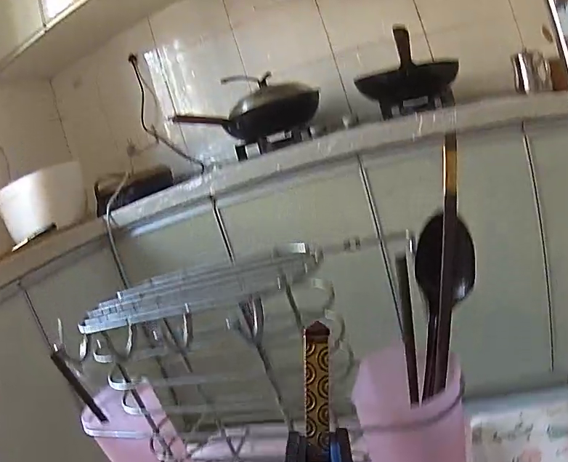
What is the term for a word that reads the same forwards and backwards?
Such a word is called a palindrome.
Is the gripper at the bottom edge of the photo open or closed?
The gripper looks closed around a patterned stick.
What is the distance between the camera and the spot at (177, 207) (inches)? Roughly is fine. Spell it out.
Forty-seven inches
Checking: how far is the black spoon located at (443, 267) from my camera right now (inches)? Roughly is fine. Spell it out.
Eight inches
quick q: the spot at (354, 322) under 100 inches from the cam? Yes or no?
Yes
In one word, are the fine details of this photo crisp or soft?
Soft
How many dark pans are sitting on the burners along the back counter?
There are two dark pans on the burners.
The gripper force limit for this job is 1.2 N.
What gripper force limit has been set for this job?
The gripper force limit is 1.2 N.
